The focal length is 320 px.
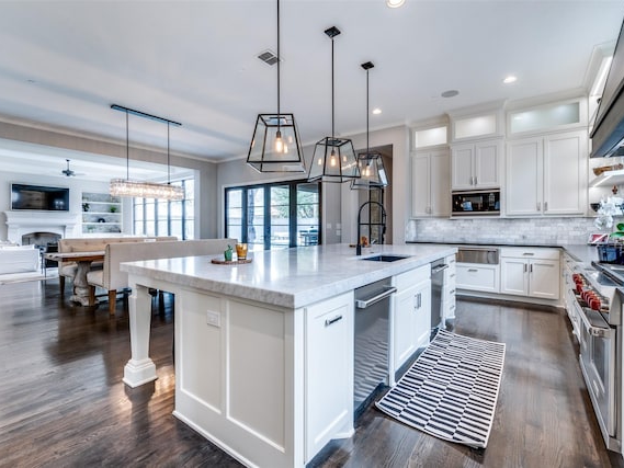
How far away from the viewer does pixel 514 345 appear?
2979 millimetres

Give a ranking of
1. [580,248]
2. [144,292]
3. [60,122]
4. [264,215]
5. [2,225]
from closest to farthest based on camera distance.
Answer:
[144,292]
[580,248]
[60,122]
[264,215]
[2,225]

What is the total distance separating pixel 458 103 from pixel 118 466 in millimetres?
5250

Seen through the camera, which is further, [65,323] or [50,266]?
[50,266]

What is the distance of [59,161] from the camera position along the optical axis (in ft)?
27.1

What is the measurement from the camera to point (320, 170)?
273 cm

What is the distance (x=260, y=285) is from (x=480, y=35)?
311cm

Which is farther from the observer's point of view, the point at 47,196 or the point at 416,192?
the point at 47,196

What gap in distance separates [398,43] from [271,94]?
1.79m

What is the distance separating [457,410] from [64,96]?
551 centimetres

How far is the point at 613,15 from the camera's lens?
2.61 m

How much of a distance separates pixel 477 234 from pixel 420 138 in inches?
73.5

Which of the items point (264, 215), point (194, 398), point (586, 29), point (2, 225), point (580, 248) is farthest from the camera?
point (2, 225)

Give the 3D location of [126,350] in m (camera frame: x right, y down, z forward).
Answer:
(-1.71, 1.07, 2.91)

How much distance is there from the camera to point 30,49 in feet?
10.1

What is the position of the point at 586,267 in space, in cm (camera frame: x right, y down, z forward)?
(196, 24, 225)

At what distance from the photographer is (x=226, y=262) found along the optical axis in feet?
6.90

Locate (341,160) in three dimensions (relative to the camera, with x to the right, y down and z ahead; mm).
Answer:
(257, -637, 2738)

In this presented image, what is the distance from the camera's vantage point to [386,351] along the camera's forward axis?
2.15 meters

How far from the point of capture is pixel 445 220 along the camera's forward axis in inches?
216

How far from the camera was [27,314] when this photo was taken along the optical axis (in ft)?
13.2

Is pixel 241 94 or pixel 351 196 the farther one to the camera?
pixel 351 196

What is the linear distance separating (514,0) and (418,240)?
12.2ft
